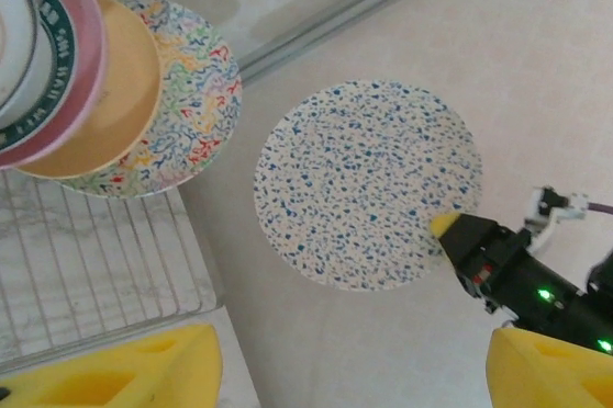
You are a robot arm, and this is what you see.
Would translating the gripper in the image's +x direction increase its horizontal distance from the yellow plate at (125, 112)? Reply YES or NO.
YES
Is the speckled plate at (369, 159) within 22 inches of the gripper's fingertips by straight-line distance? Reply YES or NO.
YES
